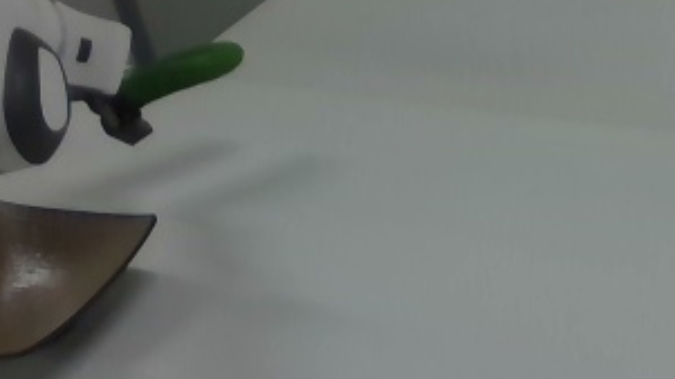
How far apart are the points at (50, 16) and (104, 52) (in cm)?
5.5
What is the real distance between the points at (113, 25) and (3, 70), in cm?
14.2
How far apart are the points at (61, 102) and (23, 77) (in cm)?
4.9
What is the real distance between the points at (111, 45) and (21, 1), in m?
0.099
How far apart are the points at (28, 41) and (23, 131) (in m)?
0.078
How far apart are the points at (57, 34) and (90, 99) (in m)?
0.123
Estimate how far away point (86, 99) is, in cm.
130.9
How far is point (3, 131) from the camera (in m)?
1.099
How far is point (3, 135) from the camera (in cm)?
110.0
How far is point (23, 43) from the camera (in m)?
1.123
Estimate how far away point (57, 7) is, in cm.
122.0
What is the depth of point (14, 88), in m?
1.105
